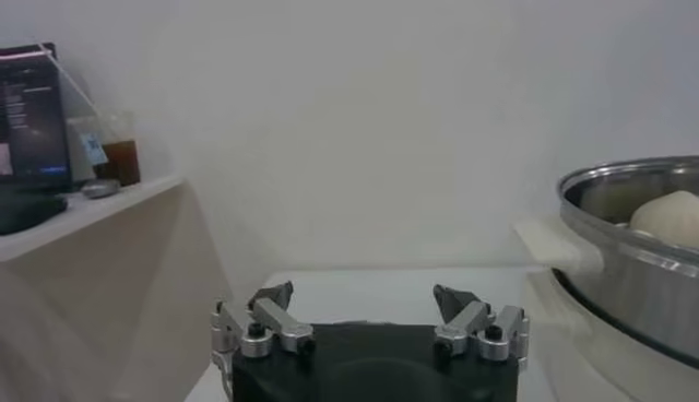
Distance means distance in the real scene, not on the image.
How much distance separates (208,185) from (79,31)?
36.7 centimetres

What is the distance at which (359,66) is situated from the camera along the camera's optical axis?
59.1cm

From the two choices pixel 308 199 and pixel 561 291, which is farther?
pixel 308 199

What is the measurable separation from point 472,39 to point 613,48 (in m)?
0.201

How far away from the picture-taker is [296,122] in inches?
25.08

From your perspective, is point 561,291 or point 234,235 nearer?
point 561,291

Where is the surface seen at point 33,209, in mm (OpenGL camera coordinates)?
(-431, -9, -481)

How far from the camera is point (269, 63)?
2.025ft

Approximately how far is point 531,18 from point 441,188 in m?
0.289

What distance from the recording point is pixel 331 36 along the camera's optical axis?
1.923 ft

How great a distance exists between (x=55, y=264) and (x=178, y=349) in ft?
1.134

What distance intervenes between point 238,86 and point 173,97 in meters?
0.135

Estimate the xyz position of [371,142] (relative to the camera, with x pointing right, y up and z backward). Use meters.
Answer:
(0.035, 0.104, -0.622)

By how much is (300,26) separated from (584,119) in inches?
18.73

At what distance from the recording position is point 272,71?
62.0 centimetres

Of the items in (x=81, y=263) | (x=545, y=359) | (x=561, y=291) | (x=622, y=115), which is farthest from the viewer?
(x=81, y=263)

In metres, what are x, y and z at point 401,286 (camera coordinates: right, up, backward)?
(0.084, -0.141, -0.603)

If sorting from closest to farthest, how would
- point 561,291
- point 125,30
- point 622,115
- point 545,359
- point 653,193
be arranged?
point 561,291
point 653,193
point 545,359
point 622,115
point 125,30

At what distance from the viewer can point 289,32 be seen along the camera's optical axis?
0.596 meters

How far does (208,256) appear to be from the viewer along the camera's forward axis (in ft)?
2.443

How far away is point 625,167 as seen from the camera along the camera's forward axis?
37.9cm

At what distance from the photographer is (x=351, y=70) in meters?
0.596

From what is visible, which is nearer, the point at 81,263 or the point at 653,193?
the point at 653,193
